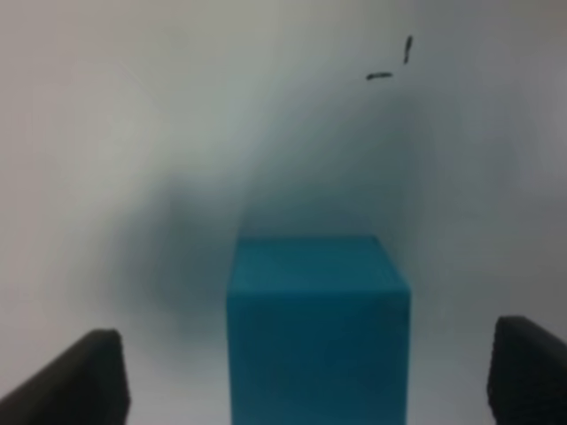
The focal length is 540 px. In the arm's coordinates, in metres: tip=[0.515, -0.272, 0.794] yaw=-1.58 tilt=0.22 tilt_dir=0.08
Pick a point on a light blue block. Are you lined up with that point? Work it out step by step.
Light blue block: at (317, 305)
Where the gripper would land: (296, 347)
Gap right in the image ≈ 0.005 m
Gap up in the image ≈ 0.010 m
Image right, in the arm's axes = (cos(yaw), sin(yaw)) = (cos(-1.58), sin(-1.58)) = (-0.009, -1.000)
Image up, in the arm's axes = (-sin(yaw), cos(yaw)) = (1.000, -0.009)
Move = gap right × image right + gap up × image up = 0.005 × (-0.009, -1.000) + 0.010 × (1.000, -0.009) = (0.010, -0.005) m
Target = tip + move = (0.515, -0.272) + (0.010, -0.005) = (0.525, -0.277) m
Length of the move = √(0.010² + (-0.005)²) = 0.011 m
Lined up (within 0.02 m)? 0.011 < 0.02, so yes
